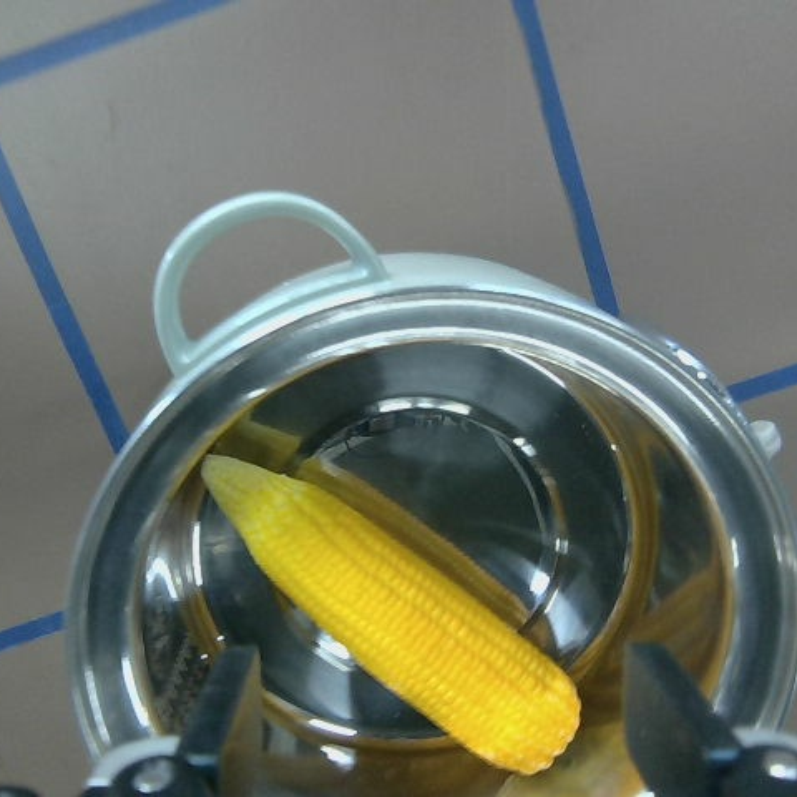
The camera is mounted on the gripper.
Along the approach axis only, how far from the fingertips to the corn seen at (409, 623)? approx. 0.123 m
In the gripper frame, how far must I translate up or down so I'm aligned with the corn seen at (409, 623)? 0.039 m down
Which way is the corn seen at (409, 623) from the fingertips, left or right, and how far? 0.001 m left
